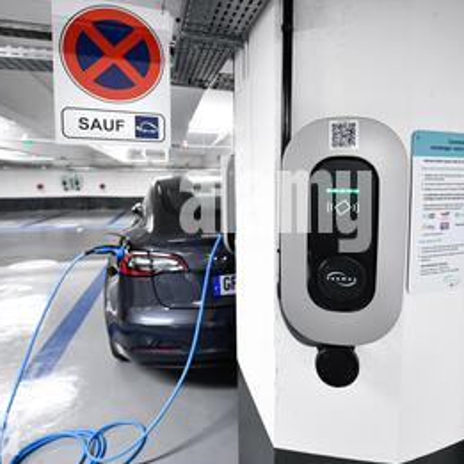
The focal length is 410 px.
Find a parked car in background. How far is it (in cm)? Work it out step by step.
Pixel: (169, 283)
Edge pixels: (168, 365), (176, 176)
Apparent size = √((176 − 168)² + (365 − 176)²) = 189 px
Real size ≈ 140.0 cm
Depth = focal length × real size ÷ apparent size = 410 × 140.0 ÷ 189 = 303.7 cm
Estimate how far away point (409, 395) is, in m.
1.90
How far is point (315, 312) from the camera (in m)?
1.74
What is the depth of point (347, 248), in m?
1.72
